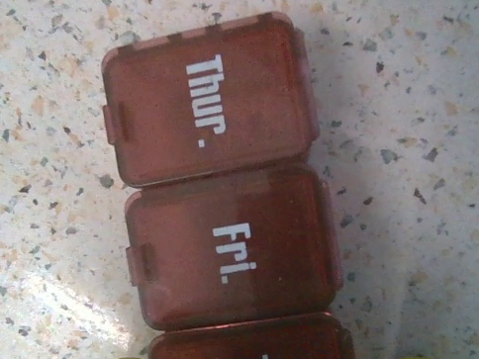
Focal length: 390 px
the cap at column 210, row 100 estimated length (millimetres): 42
